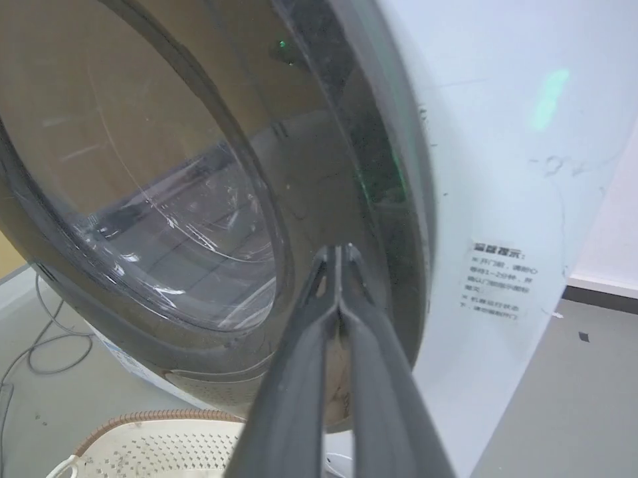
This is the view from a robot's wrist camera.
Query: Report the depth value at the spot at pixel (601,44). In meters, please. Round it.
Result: 0.09 m
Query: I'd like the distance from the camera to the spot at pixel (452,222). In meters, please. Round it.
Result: 0.14 m
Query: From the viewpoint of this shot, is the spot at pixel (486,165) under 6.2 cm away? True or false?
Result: False
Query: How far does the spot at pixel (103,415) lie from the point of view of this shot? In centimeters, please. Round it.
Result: 61 cm
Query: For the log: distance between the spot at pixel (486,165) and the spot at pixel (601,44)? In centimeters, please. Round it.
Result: 5 cm
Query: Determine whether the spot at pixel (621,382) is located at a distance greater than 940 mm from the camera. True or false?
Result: False
